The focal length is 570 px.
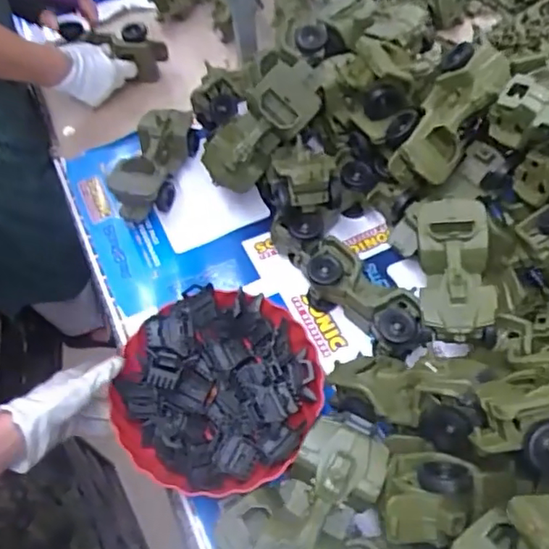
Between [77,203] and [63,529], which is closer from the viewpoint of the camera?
[77,203]

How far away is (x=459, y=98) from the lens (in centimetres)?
71.7

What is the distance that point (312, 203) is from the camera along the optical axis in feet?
2.380

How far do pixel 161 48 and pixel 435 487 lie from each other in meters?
0.823

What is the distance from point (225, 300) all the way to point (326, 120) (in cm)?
31.5

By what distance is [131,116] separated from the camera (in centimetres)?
97.3

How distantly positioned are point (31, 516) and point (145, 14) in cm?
94.4

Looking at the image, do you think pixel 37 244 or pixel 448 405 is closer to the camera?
pixel 448 405

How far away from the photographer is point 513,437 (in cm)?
47.7

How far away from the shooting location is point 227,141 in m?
0.744

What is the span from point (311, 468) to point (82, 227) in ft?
1.683

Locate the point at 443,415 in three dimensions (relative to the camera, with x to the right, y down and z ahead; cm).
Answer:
(16.4, 13.7, 55.4)

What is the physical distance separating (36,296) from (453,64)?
0.964m

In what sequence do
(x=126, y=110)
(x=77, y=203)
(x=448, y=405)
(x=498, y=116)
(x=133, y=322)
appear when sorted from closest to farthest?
1. (x=448, y=405)
2. (x=498, y=116)
3. (x=133, y=322)
4. (x=77, y=203)
5. (x=126, y=110)

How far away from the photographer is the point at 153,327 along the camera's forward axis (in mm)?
690

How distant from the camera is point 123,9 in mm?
1096

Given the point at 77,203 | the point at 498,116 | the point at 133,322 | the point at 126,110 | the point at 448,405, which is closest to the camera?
the point at 448,405

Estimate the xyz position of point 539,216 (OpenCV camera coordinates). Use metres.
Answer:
(0.310, -0.067, 0.666)

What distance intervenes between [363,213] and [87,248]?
0.404 metres

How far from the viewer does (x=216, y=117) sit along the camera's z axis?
877mm

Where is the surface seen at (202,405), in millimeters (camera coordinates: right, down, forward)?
(-85, 154, 671)

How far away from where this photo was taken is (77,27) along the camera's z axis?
0.979 m

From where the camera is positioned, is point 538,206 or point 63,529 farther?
point 63,529
